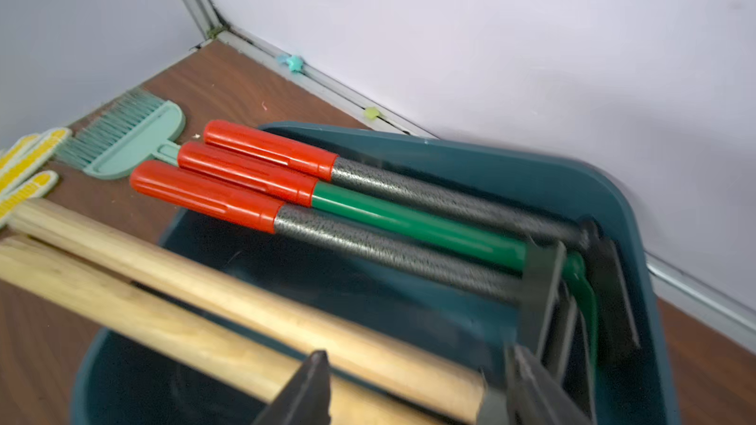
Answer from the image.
How far should the end effector advance along its axis to be level with the green shaft at pixel <477, 242>? Tell me briefly.
Around 14.0 centimetres forward.
how much do we shift the wrist sideways to center the fingers on the green shaft at pixel <477, 242>
Tell me briefly.
5.1 centimetres right, roughly.
